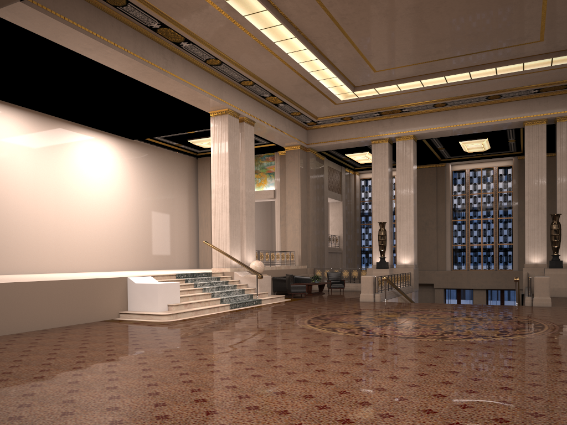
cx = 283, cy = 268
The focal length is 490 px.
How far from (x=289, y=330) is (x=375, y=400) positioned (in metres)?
4.67

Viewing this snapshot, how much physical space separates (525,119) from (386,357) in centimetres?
1508

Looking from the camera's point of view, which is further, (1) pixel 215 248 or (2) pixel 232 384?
(1) pixel 215 248

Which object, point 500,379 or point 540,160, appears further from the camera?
point 540,160

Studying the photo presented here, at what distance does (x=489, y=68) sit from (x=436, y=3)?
4733mm

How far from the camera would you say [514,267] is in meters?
24.4

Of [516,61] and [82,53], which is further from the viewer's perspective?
[516,61]

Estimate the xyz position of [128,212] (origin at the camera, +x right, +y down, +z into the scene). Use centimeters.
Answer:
(-629, -227, 1984)

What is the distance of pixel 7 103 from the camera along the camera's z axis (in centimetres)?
1520

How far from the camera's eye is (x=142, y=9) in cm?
1141

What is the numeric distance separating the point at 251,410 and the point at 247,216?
1340cm

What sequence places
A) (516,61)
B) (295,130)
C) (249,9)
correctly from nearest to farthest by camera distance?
1. (249,9)
2. (516,61)
3. (295,130)

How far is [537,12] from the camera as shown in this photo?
1216 centimetres

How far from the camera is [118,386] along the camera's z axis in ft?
17.0

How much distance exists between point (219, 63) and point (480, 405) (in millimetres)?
13117

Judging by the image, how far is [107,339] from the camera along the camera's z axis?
8352 mm

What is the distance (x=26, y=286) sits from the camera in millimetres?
9379

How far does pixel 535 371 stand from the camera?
5640mm

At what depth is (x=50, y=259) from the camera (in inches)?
652

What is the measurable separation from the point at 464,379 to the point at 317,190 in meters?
18.3

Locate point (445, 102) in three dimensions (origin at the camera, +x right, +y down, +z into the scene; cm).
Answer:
(612, -627, 1844)

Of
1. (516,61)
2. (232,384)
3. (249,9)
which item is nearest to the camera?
(232,384)

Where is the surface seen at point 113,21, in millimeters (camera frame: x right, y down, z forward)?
(-4010, -5825, 11490)
